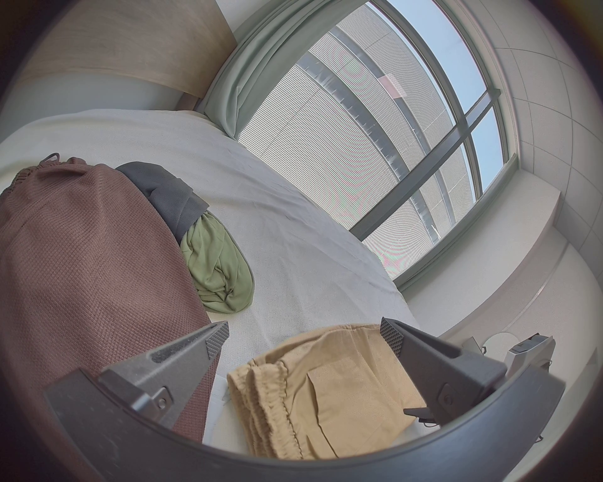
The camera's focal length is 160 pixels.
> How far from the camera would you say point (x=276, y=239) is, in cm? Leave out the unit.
39.4
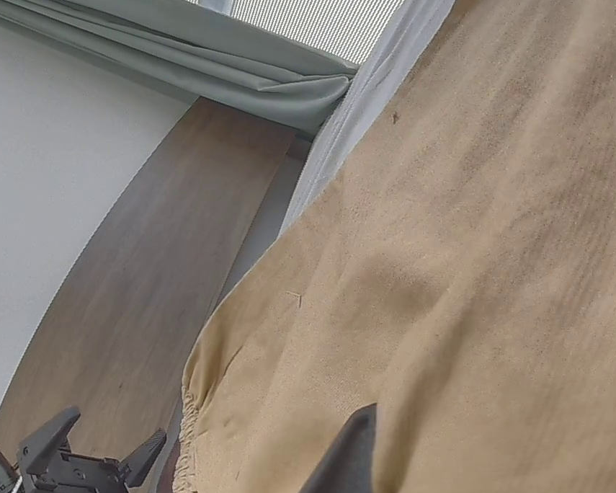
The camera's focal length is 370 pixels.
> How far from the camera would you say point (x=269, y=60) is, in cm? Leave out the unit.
113.6
